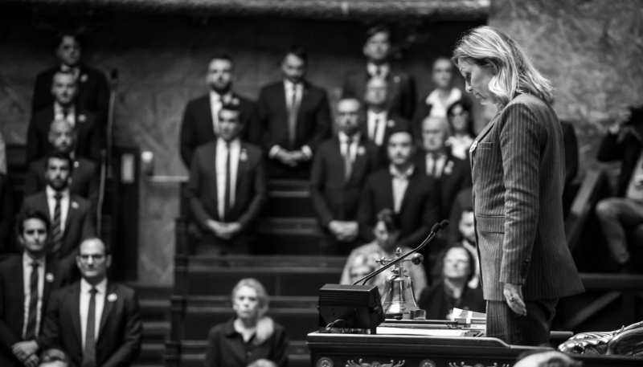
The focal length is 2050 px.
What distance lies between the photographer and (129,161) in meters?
19.5

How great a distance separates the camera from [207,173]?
16.2 meters

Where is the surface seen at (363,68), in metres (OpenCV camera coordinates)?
(0.42, -1.14, 20.42)

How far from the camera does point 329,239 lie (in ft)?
52.4

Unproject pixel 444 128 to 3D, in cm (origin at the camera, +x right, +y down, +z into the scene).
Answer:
(97, -44, 1627)

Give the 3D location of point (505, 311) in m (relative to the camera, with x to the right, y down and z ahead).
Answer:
(0.58, 0.41, 6.49)

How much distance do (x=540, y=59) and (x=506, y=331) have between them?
12273mm

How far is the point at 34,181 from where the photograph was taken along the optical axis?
16172mm

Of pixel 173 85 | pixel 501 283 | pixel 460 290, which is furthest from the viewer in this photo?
pixel 173 85

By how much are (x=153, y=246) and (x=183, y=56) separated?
83.6 inches

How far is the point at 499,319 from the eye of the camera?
6.52m

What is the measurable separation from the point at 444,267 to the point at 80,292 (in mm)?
2492

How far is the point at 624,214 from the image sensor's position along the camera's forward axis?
14883 mm

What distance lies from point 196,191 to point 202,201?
0.37 feet

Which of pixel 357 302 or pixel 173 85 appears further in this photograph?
pixel 173 85

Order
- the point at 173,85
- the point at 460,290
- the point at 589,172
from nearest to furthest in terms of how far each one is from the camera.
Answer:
1. the point at 460,290
2. the point at 589,172
3. the point at 173,85

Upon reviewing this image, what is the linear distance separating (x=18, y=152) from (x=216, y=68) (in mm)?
2467

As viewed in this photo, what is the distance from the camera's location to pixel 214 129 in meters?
17.4

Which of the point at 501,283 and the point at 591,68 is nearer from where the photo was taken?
the point at 501,283

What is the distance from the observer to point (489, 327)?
658 cm

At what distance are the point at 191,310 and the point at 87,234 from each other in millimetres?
1029

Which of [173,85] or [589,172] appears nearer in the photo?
[589,172]

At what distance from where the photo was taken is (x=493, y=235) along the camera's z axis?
653 centimetres
